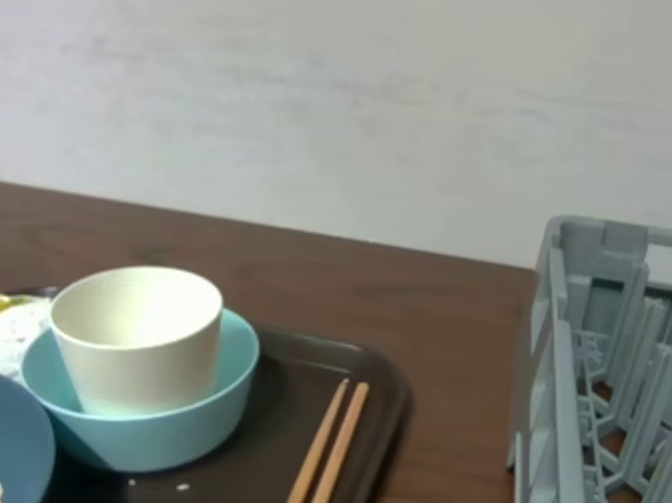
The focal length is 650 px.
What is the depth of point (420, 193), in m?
0.60
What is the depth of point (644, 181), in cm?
56.1
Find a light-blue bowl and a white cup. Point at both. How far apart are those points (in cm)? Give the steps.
Light-blue bowl: pixel (143, 443), depth: about 30.2 cm
White cup: pixel (139, 313), depth: about 33.0 cm
Gap across the image: about 6.3 cm
Depth gap = 33.0 - 30.2 = 2.8 cm
Distance = sqrt(gap across the image^2 + depth gap^2) = sqrt(6.3^2 + 2.8^2) = 6.9 cm
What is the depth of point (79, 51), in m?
0.60
